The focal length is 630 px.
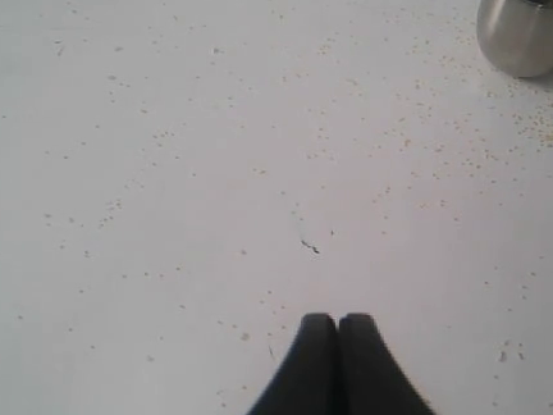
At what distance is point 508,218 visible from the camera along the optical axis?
1.295 ft

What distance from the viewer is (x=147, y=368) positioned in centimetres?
37.5

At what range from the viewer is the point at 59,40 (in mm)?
506

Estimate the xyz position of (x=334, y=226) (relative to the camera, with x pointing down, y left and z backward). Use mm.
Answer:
(12, -38, -405)

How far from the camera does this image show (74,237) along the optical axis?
1.381 ft

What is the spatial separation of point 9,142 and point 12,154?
0.035 feet

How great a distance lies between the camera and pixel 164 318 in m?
0.39

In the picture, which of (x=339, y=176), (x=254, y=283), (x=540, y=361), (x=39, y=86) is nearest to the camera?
(x=540, y=361)

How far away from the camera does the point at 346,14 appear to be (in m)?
0.49

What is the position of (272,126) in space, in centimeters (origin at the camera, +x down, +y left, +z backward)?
(-5.8, 0.3, -44.8)

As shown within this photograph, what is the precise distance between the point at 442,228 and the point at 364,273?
0.06 metres

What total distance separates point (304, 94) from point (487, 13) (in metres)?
0.14

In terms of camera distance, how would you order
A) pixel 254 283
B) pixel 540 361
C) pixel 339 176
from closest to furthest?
pixel 540 361
pixel 254 283
pixel 339 176

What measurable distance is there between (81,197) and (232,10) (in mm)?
190

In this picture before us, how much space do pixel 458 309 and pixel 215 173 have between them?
18.3 cm

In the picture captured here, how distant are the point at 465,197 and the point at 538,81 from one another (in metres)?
0.11

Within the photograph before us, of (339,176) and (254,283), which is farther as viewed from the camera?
(339,176)

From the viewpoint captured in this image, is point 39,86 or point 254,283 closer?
point 254,283

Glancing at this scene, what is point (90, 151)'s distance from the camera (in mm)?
452

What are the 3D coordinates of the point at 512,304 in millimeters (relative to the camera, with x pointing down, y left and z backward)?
(58, -141, -369)

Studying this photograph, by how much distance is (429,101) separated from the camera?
17.48 inches

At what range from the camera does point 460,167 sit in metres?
0.42

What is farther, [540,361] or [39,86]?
[39,86]
